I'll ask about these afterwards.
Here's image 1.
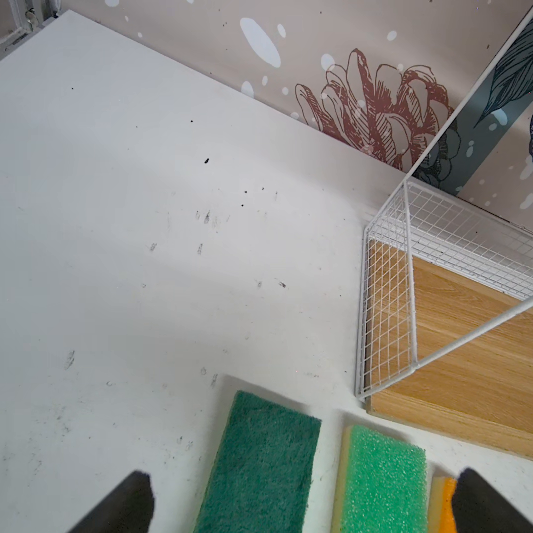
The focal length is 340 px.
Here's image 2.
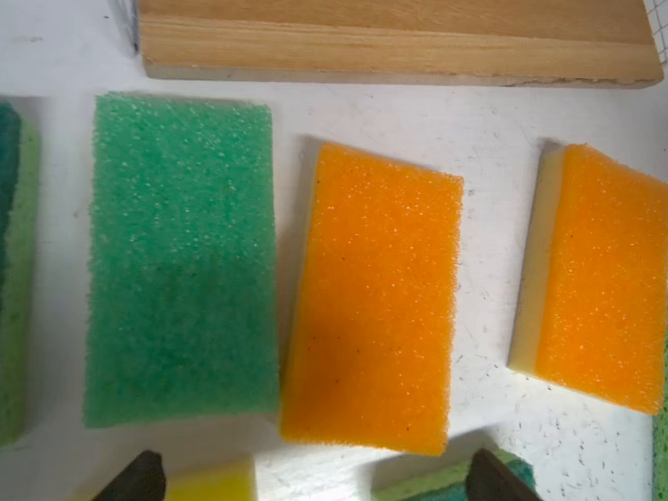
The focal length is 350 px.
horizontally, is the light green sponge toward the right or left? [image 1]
Right.
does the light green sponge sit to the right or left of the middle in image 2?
Left.
